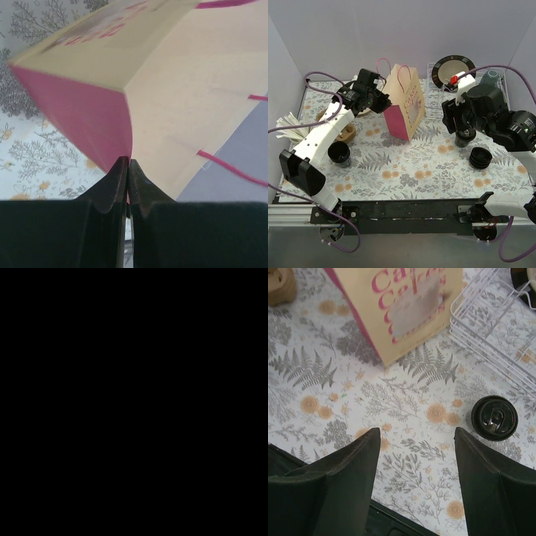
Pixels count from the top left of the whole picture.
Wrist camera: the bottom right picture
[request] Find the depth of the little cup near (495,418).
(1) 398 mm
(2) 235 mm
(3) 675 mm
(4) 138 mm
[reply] 1
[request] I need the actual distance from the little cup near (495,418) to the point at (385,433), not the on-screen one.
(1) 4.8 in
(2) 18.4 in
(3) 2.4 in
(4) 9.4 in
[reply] 4
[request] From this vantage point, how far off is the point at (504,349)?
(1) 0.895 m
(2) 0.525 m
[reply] 2
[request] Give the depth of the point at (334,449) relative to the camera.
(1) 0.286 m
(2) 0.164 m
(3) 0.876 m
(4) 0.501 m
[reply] 4
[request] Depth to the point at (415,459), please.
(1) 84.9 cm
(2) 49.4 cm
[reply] 2
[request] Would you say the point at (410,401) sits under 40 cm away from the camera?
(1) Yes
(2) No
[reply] 2
